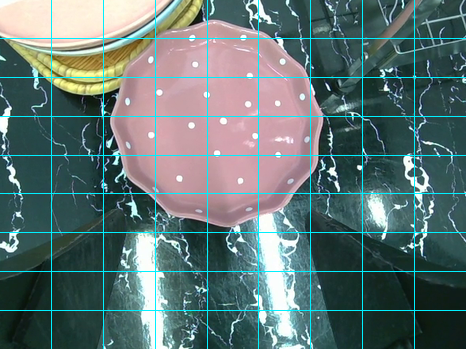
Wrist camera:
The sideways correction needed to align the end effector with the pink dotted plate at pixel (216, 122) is 0.2 in to the left.
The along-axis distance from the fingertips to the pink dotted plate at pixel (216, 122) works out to 6.1 in.
